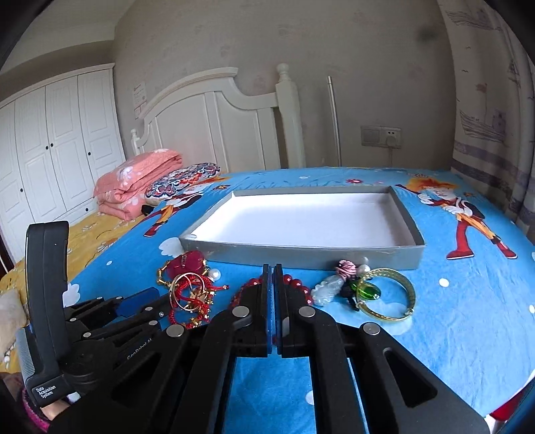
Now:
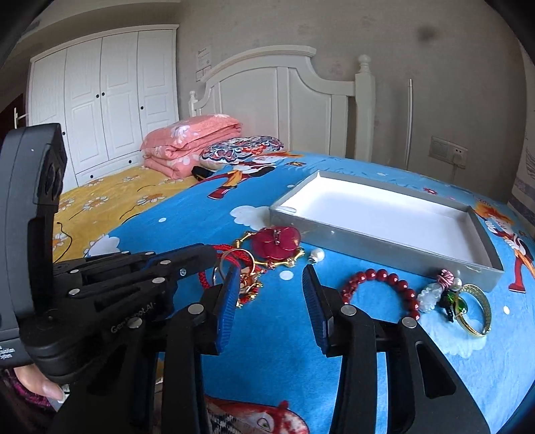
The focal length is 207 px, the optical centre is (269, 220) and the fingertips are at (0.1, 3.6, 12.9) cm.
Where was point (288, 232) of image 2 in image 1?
[193, 256]
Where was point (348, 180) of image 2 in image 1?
[263, 193]
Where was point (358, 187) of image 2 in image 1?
[274, 198]
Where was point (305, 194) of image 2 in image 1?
[219, 216]
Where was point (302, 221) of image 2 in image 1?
[204, 244]
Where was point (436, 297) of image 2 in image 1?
[333, 289]
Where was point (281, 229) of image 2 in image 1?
[188, 254]
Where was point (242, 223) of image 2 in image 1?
[167, 254]
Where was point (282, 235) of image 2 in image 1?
[187, 259]
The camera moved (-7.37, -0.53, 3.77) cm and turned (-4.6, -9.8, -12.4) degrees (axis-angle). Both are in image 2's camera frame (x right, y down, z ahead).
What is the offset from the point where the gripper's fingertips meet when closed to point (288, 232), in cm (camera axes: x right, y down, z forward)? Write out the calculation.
In image 1: (193, 256)
Lens distortion: too large to triangulate
Depth ≈ 21.0 cm
Right of the camera = (x − centre x) × depth ÷ focal length = (288 − 269) × 21.0 ÷ 207 = 1.9 cm
Down from the camera = (y − centre y) × depth ÷ focal length = (232 − 220) × 21.0 ÷ 207 = 1.2 cm
Offset = (right, down, depth) − fingertips = (1.9, 1.2, 21.0) − (0.1, 3.6, 12.9) = (1.8, -2.4, 8.1) cm
Between the fingers? no
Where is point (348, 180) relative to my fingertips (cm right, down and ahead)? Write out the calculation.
In image 1: (263, 193)
Lens distortion: too large to triangulate
Depth ≈ 33.2 cm
Right of the camera ≈ 13.7 cm
Down from the camera ≈ -6.9 cm
Offset = (right, down, depth) − fingertips = (13.7, -6.9, 33.2) − (0.1, 3.6, 12.9) = (13.6, -10.5, 20.3) cm
Between the fingers? no
